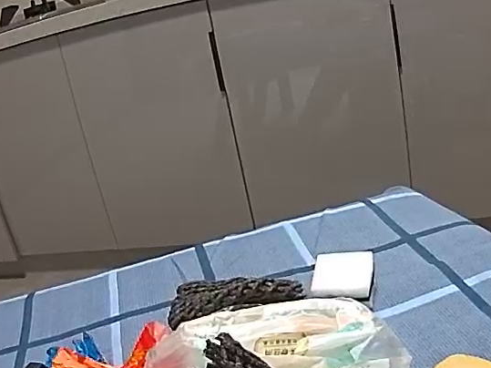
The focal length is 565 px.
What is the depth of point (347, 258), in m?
0.527
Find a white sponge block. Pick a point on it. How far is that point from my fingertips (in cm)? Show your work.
Where the fingertips would meet: at (285, 350), depth ≈ 13.1 cm
White sponge block: at (344, 274), depth ≈ 50.7 cm
Ahead = object depth − fingertip depth = 50.7 − 13.1 = 37.6 cm
Right of the fingertips ≈ 5.3 cm
Down from the fingertips ≈ 2.8 cm
Total distance = √(ahead² + right² + down²) = √(37.6² + 5.3² + 2.8²) = 38.1 cm
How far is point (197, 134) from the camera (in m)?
1.442
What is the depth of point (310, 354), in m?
0.353
